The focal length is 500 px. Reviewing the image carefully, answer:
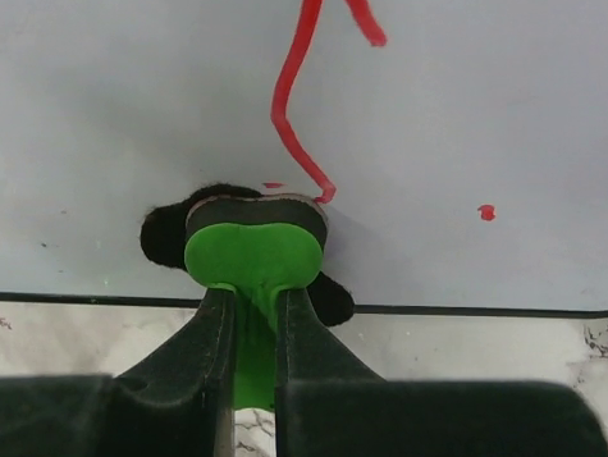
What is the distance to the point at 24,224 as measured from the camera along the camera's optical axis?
145 millimetres

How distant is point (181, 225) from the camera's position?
0.144 m

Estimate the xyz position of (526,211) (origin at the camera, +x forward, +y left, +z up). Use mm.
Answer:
(151, -66, 5)

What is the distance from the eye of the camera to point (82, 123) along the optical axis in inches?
4.82

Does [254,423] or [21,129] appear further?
[254,423]

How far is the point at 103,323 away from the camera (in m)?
0.218

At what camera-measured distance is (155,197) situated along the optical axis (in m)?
0.139

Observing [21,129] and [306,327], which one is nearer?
[306,327]

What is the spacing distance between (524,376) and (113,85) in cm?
19.4

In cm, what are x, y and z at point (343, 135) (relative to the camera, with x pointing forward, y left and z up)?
(12.8, -1.0, 2.4)

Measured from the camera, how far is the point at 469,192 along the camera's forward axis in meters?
0.144

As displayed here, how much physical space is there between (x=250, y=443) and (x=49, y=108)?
0.552 feet

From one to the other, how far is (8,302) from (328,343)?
0.185 m

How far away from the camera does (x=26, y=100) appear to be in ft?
0.387

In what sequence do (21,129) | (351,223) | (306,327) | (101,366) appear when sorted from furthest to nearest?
(101,366) > (351,223) > (21,129) > (306,327)

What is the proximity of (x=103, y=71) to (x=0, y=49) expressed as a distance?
0.023 metres

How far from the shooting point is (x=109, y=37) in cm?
10.9

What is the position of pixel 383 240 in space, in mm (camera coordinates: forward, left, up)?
(153, -24, -3)

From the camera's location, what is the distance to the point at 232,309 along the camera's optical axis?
4.48 inches

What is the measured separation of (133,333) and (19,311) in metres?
0.053

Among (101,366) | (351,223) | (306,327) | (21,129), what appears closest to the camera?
(306,327)

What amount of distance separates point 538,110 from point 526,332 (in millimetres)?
116
